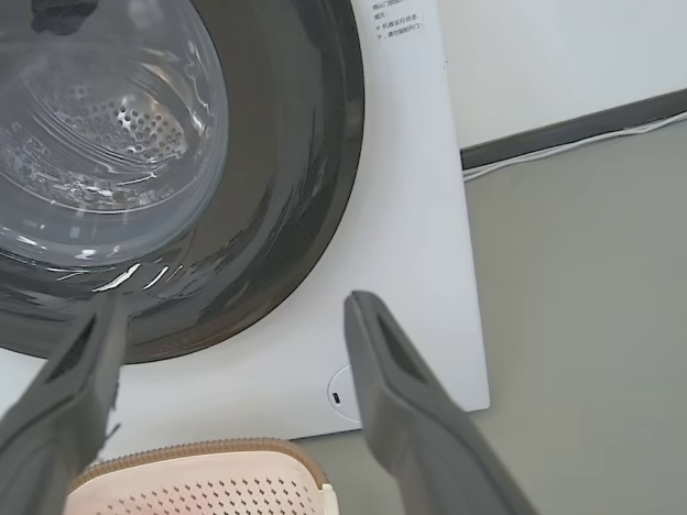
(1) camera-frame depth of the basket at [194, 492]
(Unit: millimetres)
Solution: 542 millimetres
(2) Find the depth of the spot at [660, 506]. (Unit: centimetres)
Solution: 53.3 centimetres
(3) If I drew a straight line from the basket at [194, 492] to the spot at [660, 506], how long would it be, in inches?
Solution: 16.3 inches
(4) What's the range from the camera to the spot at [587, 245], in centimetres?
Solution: 78.1 centimetres
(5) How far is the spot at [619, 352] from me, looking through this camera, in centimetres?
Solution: 65.7 centimetres
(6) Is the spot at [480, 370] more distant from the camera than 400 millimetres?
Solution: yes
